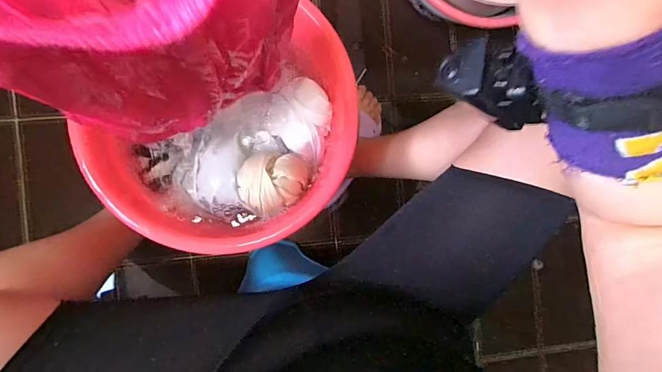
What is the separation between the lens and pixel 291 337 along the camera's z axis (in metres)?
0.51

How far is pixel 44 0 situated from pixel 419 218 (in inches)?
18.07

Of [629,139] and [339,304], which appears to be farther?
[339,304]

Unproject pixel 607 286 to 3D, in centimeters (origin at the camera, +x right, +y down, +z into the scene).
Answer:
(17.3, 6.3, 23.9)

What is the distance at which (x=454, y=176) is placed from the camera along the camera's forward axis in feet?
1.74

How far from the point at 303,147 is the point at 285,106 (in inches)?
2.65

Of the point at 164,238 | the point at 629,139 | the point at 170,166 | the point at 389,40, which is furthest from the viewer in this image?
the point at 389,40

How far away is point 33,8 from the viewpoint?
243 millimetres

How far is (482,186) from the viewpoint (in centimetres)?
50.0

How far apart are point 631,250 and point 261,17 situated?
281mm

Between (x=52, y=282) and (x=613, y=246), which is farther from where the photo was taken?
(x=52, y=282)

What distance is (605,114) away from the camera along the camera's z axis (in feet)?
0.58

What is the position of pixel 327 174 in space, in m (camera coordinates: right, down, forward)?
(-0.005, -0.016, 0.541)

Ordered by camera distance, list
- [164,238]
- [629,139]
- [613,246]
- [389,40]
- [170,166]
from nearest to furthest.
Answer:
[629,139]
[613,246]
[164,238]
[170,166]
[389,40]

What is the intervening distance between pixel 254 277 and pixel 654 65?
1.990 feet

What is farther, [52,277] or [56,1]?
[52,277]

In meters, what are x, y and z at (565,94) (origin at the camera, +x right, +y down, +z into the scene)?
(0.112, -0.044, 0.183)

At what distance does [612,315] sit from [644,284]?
1.02 inches

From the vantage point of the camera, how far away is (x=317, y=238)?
2.734ft

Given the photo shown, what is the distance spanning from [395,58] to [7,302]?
74.4 cm

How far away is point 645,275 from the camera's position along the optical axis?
0.22m

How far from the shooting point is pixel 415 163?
609 mm

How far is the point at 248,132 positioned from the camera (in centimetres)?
57.3
